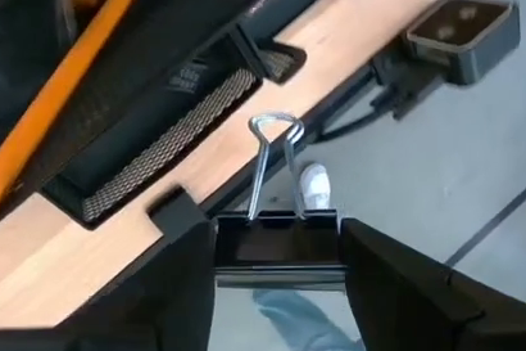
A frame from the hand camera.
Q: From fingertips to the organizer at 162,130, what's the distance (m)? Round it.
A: 0.12 meters.
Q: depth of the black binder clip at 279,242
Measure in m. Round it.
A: 0.10 meters.
